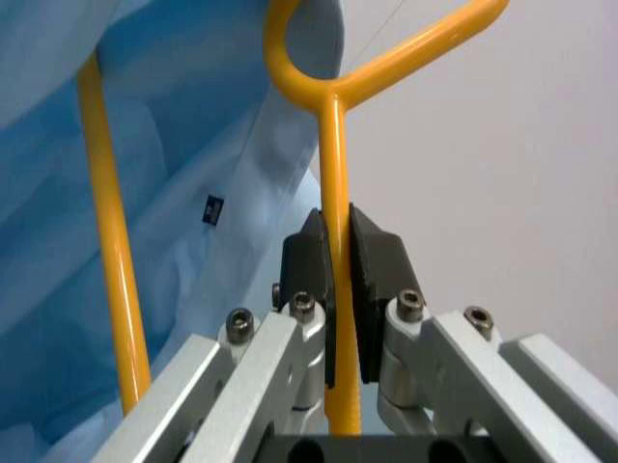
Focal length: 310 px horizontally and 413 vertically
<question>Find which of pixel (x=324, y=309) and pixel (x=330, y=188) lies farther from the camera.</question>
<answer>pixel (x=330, y=188)</answer>
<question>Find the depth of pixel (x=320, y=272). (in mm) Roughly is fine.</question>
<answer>approximately 102 millimeters</answer>
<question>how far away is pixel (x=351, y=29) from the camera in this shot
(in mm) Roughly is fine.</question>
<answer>approximately 560 millimeters</answer>
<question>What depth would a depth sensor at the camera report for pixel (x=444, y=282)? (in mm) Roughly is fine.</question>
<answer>approximately 564 millimeters</answer>
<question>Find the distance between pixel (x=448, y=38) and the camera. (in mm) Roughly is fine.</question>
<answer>approximately 136 millimeters</answer>
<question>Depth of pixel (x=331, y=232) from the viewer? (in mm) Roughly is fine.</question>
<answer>approximately 125 millimeters</answer>
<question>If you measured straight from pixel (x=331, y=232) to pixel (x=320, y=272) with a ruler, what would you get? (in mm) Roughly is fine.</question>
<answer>approximately 25 millimeters</answer>
